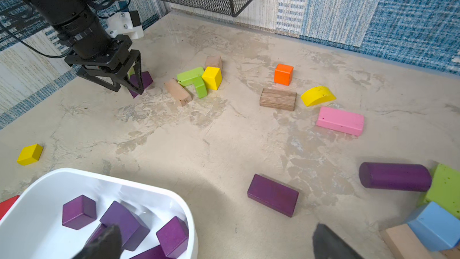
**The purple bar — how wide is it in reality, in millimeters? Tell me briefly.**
The purple bar is roughly 33 mm across.

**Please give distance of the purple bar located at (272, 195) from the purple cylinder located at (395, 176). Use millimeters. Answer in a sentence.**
The distance separating the purple bar and the purple cylinder is roughly 141 mm.

